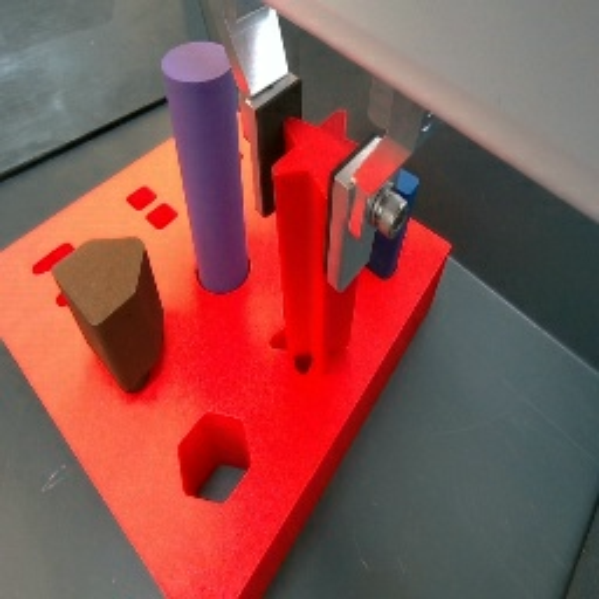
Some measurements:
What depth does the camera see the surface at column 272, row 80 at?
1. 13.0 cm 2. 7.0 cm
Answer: 1
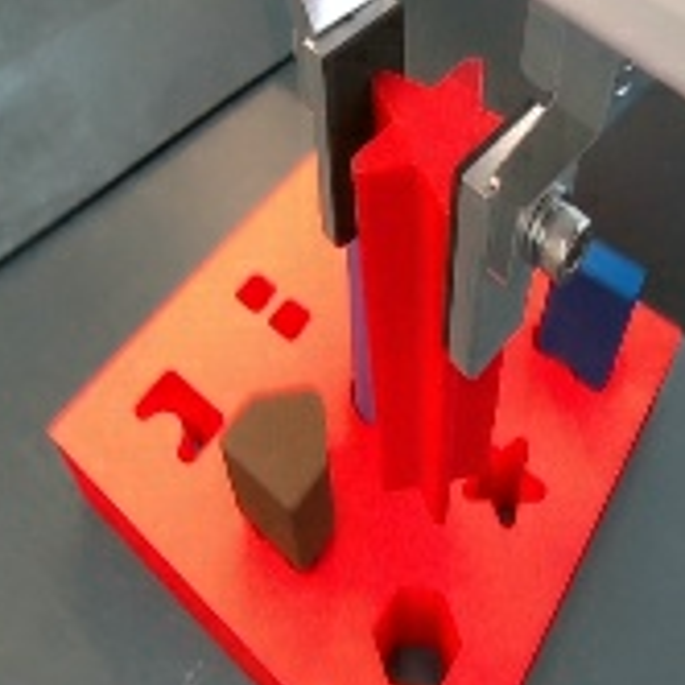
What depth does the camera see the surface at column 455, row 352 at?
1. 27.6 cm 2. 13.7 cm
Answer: 2
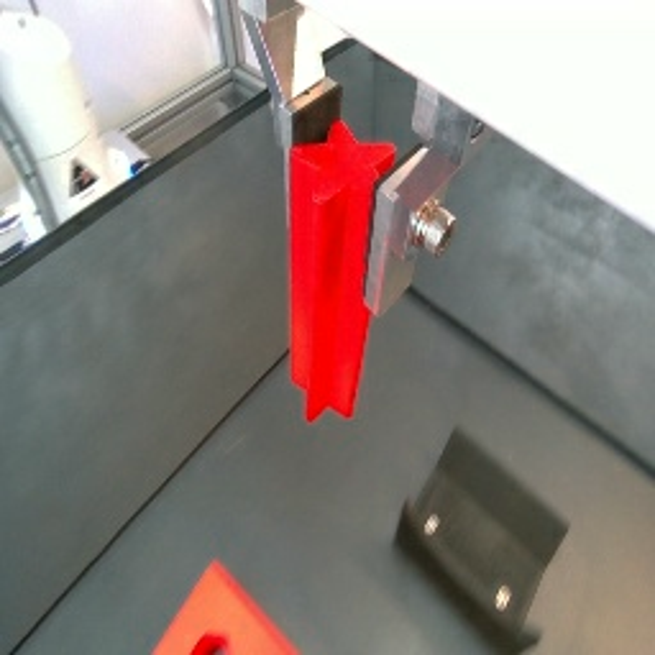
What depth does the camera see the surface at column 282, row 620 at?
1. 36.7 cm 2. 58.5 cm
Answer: 1
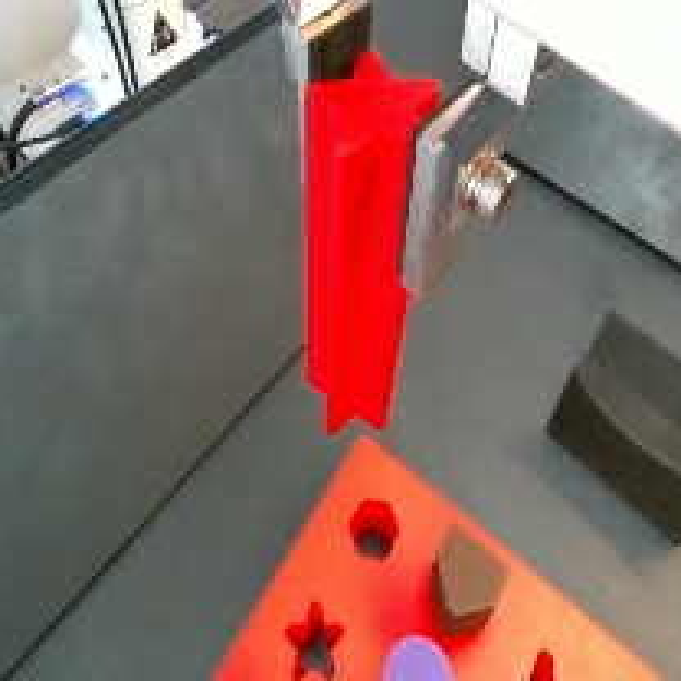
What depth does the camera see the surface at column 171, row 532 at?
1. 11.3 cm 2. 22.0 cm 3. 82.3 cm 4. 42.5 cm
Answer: 4
